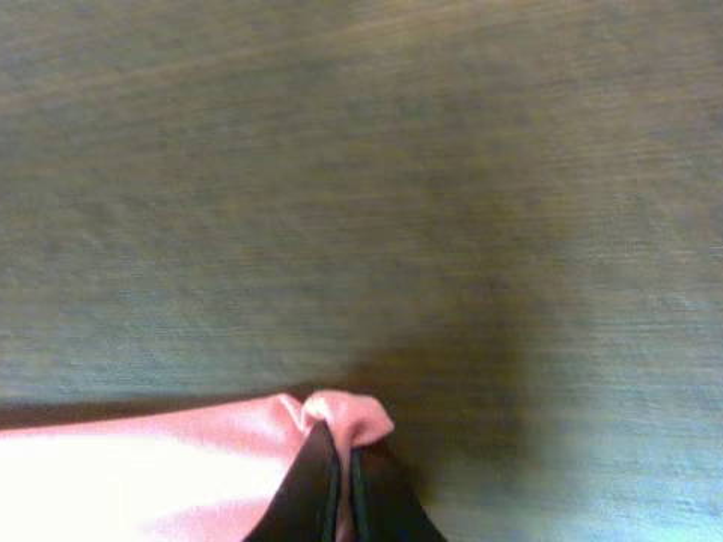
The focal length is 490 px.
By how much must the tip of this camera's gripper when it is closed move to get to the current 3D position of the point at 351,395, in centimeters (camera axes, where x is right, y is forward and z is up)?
(0.2, 0.9, 0.8)

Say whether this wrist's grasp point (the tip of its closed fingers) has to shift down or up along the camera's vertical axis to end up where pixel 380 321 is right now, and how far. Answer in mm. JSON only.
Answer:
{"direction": "up", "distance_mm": 24}

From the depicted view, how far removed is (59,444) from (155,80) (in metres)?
0.093

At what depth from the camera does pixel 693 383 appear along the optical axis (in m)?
0.088

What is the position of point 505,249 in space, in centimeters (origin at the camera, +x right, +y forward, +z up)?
(2.8, 9.5, 0.4)

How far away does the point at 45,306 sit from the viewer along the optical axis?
4.81 inches

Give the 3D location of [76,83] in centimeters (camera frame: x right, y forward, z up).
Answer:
(-7.0, 11.7, 4.6)

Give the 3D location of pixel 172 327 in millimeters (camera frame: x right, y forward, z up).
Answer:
(-44, 113, -13)

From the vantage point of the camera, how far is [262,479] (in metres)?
0.105

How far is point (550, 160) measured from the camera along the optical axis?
0.302ft

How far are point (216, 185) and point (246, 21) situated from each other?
36mm

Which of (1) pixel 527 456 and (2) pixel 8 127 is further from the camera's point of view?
(2) pixel 8 127

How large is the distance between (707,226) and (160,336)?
114 mm

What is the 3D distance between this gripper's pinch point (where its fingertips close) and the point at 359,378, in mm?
15

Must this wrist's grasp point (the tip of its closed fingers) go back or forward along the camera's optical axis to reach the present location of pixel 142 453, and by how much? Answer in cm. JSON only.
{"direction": "forward", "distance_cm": 1.8}

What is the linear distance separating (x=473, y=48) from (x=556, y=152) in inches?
1.00

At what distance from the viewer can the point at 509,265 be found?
95 millimetres

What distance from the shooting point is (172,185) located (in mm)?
112

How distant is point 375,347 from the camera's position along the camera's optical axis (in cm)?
10.2

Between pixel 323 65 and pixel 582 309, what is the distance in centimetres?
7.1

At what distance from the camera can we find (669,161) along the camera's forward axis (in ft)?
0.287

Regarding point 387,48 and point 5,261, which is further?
point 5,261

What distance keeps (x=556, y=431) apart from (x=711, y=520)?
0.029m

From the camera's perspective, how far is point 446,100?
0.315ft
